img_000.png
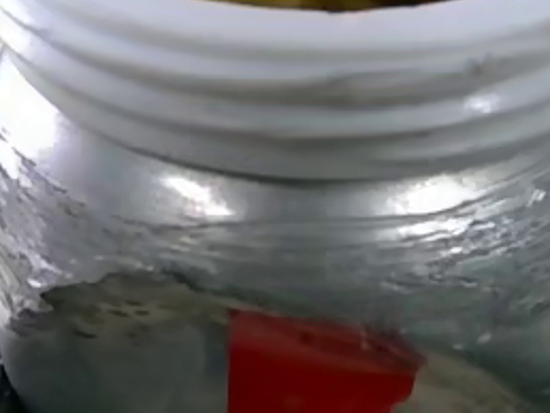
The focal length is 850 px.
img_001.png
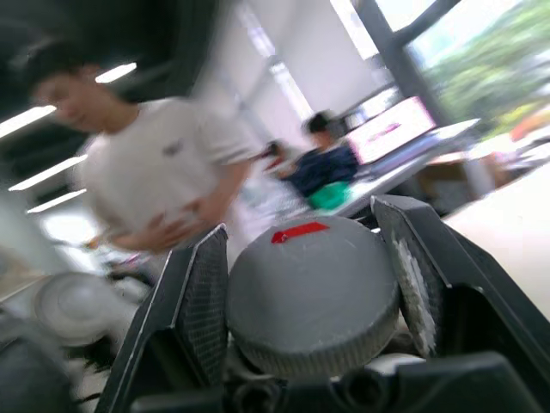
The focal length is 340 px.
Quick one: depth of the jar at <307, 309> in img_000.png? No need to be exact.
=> 54 mm
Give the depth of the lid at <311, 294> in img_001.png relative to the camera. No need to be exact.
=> 84 mm
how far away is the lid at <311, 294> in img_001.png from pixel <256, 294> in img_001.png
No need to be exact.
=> 14 mm
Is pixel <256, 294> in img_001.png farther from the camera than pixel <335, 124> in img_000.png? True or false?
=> True
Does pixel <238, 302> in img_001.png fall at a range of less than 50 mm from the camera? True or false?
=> False
